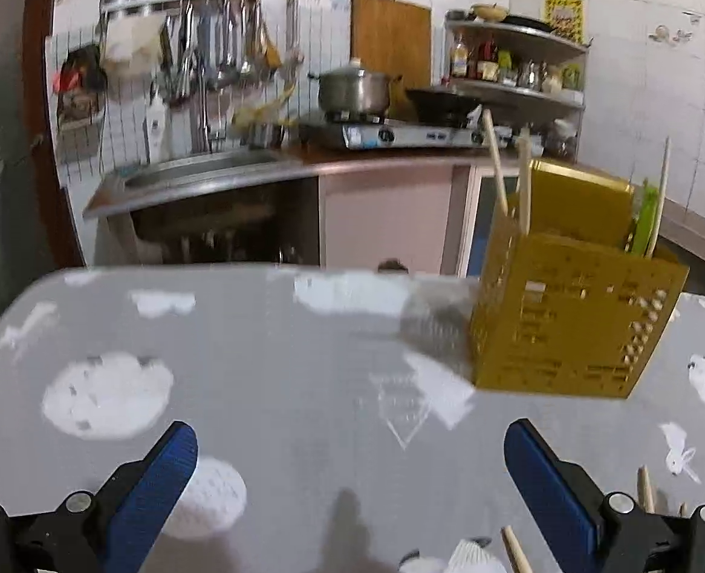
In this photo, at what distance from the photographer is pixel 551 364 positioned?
250 mm

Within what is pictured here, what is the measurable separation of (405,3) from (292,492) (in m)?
1.884

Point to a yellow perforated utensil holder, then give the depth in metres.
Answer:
(572, 313), 0.226 metres

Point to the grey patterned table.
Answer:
(258, 359)

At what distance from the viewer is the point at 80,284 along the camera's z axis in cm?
37.0

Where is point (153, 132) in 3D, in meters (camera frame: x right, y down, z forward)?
(-0.695, -0.561, 1.108)

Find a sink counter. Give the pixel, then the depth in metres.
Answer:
(204, 171), 0.931 metres

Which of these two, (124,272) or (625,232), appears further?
(124,272)

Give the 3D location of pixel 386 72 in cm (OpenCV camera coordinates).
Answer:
(15.4, -97.1, 148.8)

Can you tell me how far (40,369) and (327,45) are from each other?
1540 mm

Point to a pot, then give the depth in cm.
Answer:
(355, 89), 110.3 cm

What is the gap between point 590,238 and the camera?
27.1 centimetres

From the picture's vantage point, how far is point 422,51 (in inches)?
59.87

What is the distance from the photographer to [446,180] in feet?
4.219

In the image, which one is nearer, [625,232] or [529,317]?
[529,317]

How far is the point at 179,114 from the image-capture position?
1172mm

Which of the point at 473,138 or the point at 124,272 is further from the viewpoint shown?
the point at 473,138

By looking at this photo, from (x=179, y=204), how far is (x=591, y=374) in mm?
954

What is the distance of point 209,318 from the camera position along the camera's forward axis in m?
0.332

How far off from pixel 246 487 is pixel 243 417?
0.184 ft

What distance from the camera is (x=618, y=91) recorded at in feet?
4.270

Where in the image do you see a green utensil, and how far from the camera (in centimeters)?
[645, 219], 24.2 centimeters
